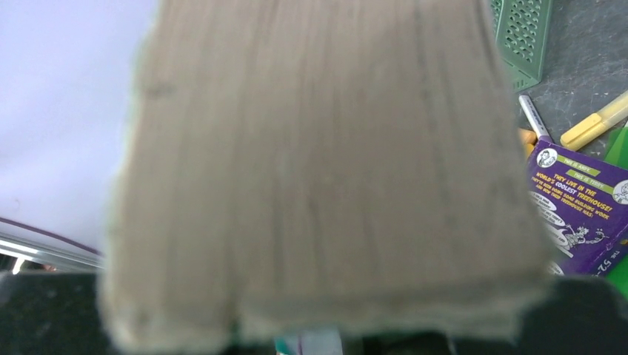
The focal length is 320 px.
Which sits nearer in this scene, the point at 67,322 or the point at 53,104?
the point at 67,322

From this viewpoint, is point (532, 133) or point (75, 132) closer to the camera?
point (532, 133)

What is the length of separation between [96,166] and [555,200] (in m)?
0.831

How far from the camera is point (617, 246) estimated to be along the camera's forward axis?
0.279 metres

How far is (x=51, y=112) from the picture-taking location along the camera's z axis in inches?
25.77

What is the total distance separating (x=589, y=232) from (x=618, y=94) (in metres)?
0.172

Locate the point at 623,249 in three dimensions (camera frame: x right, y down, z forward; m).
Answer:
(0.274, 0.063, 0.280)

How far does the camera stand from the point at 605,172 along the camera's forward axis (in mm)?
304

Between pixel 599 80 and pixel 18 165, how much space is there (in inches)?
39.95

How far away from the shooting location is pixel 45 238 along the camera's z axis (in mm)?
733

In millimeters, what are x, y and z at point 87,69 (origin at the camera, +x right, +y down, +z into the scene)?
(-448, -219, 633)

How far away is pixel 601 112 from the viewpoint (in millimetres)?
346

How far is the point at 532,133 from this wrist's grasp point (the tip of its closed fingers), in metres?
0.405

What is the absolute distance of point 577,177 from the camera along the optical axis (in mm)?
325

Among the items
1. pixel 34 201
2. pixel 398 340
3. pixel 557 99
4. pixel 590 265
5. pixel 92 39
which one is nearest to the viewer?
pixel 398 340

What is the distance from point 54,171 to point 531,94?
921 mm

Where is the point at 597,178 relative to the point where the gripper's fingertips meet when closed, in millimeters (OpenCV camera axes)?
(278, -17, 158)

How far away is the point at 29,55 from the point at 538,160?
2.751 ft

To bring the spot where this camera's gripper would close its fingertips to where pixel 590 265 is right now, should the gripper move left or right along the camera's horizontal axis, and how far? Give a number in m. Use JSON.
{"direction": "right", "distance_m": 0.254}

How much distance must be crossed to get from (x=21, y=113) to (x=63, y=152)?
101 millimetres

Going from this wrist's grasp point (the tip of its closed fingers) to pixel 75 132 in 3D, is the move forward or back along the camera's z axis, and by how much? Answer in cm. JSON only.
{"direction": "forward", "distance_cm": 53.0}

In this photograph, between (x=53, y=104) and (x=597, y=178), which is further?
(x=53, y=104)

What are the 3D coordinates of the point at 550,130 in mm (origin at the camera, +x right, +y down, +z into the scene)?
(306, -62, 408)

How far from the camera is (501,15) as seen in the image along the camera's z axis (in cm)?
54.1

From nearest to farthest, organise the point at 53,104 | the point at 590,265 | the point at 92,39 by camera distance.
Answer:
the point at 590,265
the point at 92,39
the point at 53,104

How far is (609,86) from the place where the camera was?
0.364 meters

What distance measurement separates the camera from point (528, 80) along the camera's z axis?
455mm
